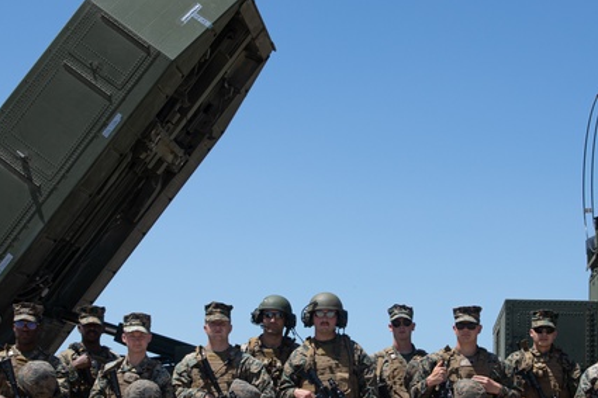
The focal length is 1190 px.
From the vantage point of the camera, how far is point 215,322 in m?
8.17

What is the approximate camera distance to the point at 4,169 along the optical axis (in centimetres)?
874

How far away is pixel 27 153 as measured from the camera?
871 cm

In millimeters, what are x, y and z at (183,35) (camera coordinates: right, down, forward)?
(-827, -1173, 8638)

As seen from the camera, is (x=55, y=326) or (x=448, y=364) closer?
(x=448, y=364)

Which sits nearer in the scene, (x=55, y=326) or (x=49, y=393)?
(x=49, y=393)

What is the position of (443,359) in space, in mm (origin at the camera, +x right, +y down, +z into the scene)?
(958, 1060, 7781)

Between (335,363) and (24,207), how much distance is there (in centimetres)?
256

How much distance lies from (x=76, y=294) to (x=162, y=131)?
1629 mm

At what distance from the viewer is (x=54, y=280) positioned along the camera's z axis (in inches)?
368

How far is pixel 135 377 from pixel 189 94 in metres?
2.43

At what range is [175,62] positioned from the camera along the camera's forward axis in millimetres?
8563

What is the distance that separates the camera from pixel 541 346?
26.6ft

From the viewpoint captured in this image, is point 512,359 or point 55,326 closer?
point 512,359

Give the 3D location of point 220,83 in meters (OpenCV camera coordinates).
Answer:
(-0.63, -0.93, 9.64)

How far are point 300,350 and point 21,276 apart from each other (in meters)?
2.28

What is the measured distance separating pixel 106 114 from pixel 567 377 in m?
3.76

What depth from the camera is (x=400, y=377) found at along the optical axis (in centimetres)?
798

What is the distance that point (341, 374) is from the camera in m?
7.87

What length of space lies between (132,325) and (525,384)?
106 inches

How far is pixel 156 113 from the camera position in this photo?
29.2 feet
